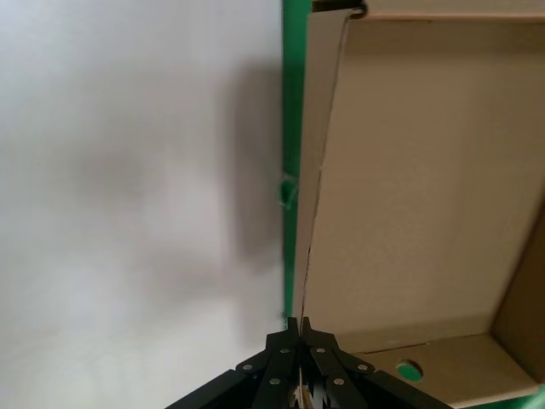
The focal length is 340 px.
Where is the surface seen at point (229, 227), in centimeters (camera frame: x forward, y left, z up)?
(26.4, 3.5, -1.7)

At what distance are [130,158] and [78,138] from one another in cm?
3.1

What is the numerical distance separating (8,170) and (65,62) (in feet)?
0.228

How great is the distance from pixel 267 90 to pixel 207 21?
2.31 inches

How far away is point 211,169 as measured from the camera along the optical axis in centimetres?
24.0

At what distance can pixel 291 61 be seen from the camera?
235 millimetres

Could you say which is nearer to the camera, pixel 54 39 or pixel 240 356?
pixel 54 39

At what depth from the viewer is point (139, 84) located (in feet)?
0.660

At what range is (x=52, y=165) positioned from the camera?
0.196m

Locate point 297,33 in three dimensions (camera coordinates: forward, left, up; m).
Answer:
(0.228, -0.016, 0.119)

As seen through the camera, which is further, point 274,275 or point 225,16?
point 274,275

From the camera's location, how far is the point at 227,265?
0.907ft

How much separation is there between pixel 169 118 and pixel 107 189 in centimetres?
6.0

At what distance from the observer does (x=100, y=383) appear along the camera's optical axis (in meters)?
0.265

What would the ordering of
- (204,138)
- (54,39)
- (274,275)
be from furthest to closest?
(274,275)
(204,138)
(54,39)

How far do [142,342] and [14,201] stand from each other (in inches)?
5.58

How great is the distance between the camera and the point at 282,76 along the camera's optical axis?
23.8 cm

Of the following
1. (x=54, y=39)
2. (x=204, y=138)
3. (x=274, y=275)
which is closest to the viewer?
(x=54, y=39)

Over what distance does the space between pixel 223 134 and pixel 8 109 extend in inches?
4.79

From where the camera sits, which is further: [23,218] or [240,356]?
[240,356]

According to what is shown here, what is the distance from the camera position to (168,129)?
8.57 inches

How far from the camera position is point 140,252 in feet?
0.785

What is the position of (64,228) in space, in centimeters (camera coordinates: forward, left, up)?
(21.1, 13.4, -1.4)
